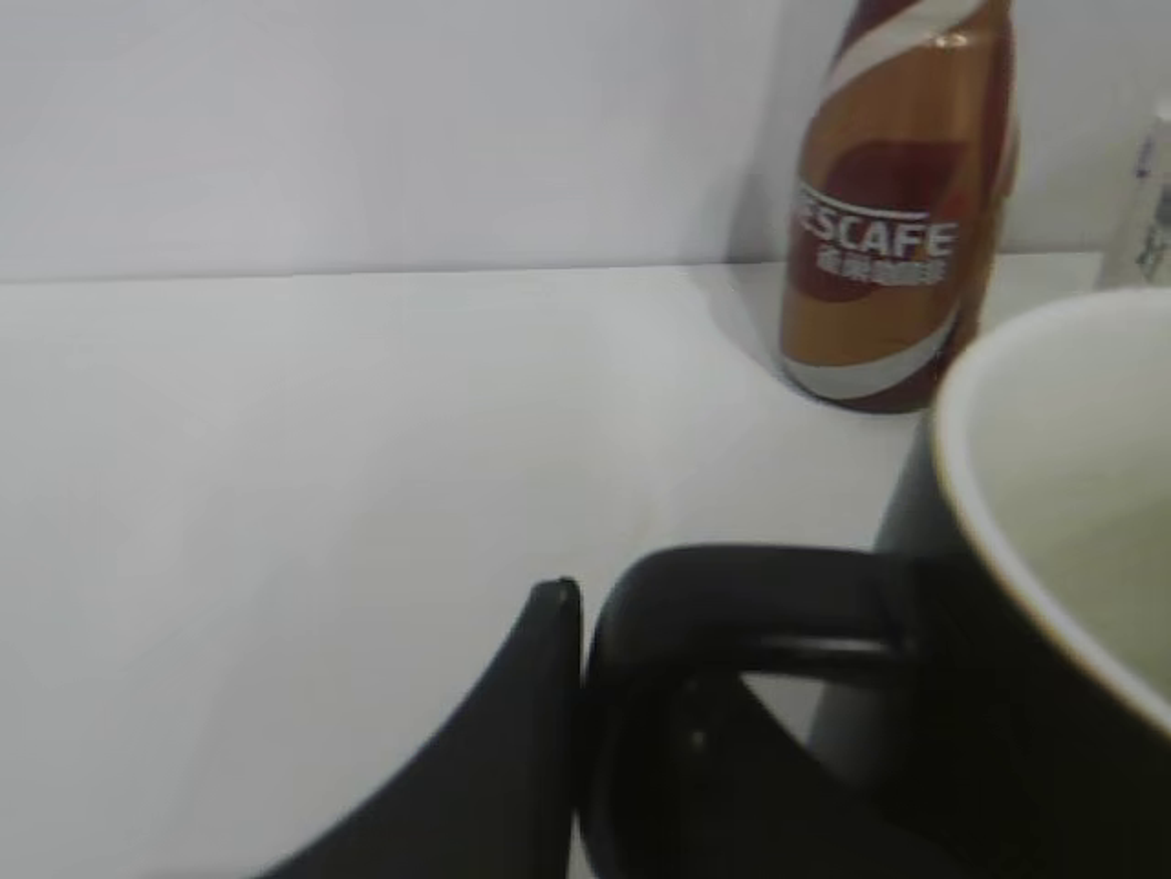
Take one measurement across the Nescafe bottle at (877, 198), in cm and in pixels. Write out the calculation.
Physical span ≈ 5.2 cm
Edges: (796, 189), (1001, 214)
Apparent span = √((1001 − 796)² + (214 − 189)²) = 207 px
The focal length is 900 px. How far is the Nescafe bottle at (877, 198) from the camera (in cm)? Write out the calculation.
Distance = focal length × physical span ÷ apparent span = 900 × 5.2 ÷ 207 = 22.6 cm
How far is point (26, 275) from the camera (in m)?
0.344
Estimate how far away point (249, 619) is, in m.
0.206
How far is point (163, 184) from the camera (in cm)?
32.4
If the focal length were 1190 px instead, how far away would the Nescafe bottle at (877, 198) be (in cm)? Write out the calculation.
Distance = focal length × physical span ÷ apparent span = 1190 × 5.2 ÷ 207 = 29.9 cm
